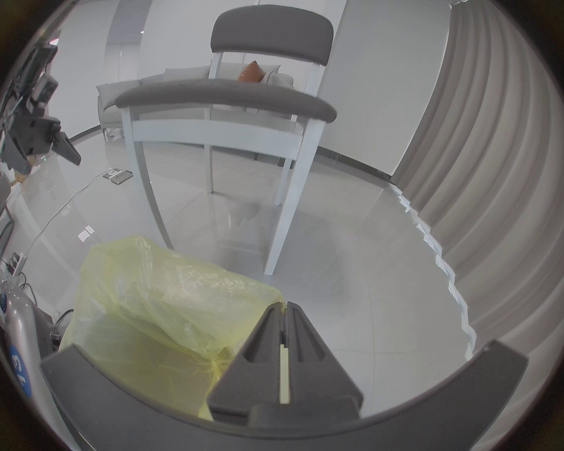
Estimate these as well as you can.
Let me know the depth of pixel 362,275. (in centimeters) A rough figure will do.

52 centimeters

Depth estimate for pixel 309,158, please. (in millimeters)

219 millimeters

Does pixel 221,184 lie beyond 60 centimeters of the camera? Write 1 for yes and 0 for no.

1

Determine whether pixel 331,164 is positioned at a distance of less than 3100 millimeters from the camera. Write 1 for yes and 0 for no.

1

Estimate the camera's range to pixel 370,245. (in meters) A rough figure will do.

0.66 meters

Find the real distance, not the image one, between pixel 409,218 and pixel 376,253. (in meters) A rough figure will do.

0.78 meters

